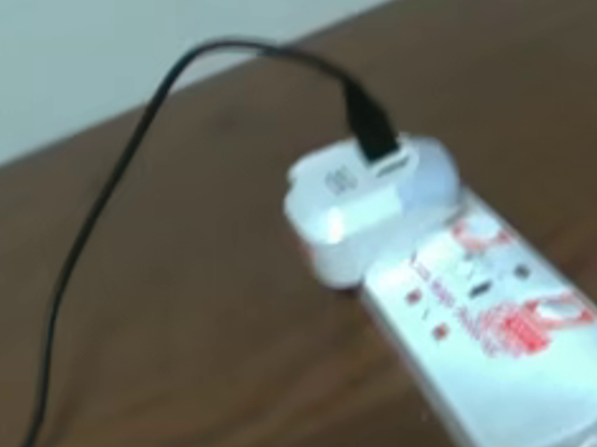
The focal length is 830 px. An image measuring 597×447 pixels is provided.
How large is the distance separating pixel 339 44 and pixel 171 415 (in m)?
0.33

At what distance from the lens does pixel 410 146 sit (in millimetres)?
348

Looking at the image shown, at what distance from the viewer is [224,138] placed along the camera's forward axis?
530mm

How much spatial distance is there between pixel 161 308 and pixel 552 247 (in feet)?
0.60

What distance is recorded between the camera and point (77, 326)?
0.41 meters

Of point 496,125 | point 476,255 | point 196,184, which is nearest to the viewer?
point 476,255

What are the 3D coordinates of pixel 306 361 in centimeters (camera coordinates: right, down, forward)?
(0.2, 5.7, 35.1)

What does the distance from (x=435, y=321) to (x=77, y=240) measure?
237 mm

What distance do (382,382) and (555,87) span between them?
0.22 meters

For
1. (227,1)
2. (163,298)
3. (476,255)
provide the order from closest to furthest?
(476,255), (163,298), (227,1)

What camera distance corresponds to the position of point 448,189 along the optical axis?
339mm

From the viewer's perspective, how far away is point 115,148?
562mm

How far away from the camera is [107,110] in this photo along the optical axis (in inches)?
23.78

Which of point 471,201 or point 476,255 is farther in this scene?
point 471,201

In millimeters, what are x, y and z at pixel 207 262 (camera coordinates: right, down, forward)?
(-49, 20, 427)

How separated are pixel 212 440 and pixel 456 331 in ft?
0.34

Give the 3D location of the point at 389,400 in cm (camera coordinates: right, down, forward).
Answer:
(3.3, 6.7, 32.4)

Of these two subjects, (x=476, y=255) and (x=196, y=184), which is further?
(x=196, y=184)

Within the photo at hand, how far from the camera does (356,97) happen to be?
33.0cm

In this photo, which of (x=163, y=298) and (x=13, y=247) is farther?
(x=13, y=247)

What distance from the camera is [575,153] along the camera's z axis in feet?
1.37

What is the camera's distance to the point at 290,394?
339 mm
